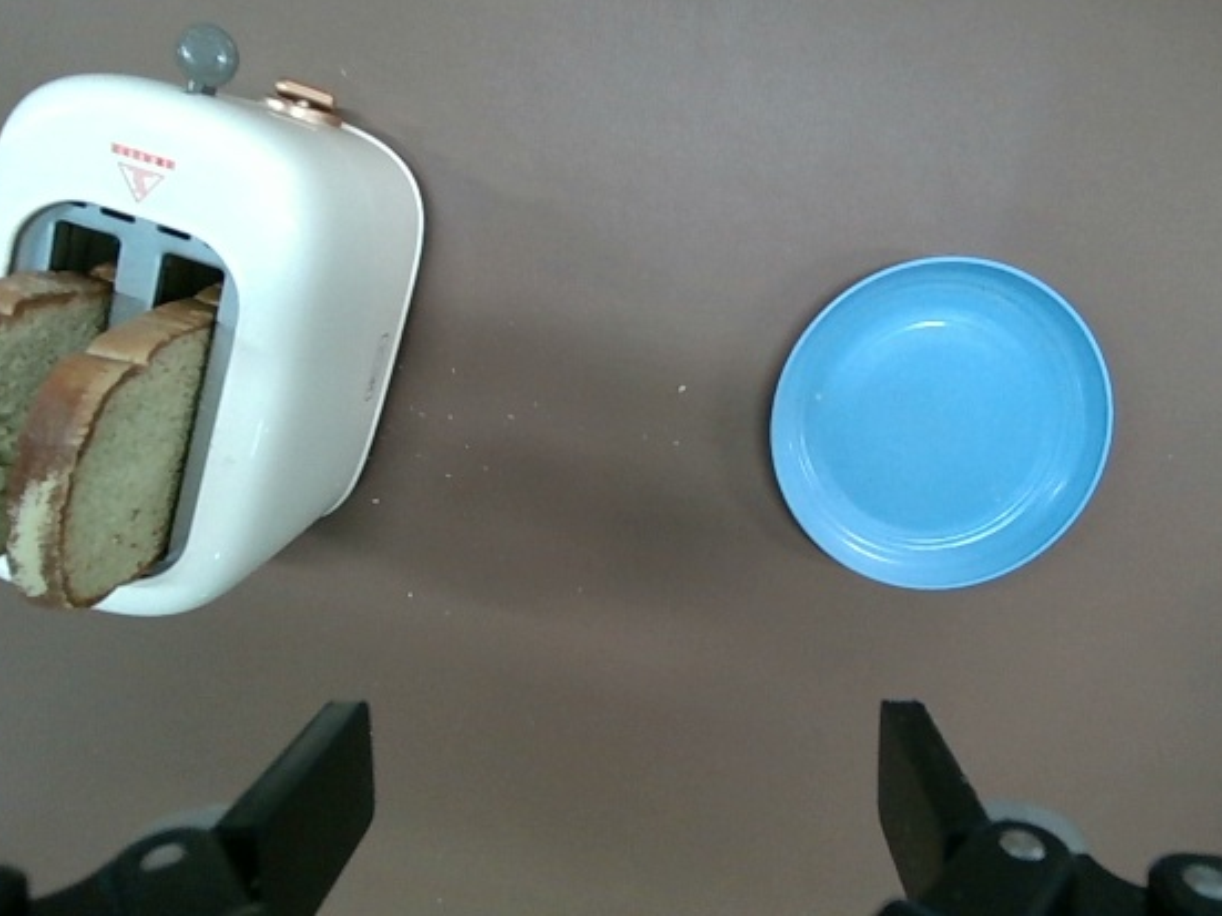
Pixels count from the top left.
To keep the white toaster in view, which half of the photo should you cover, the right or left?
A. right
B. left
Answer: A
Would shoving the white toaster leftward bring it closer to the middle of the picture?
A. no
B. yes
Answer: A
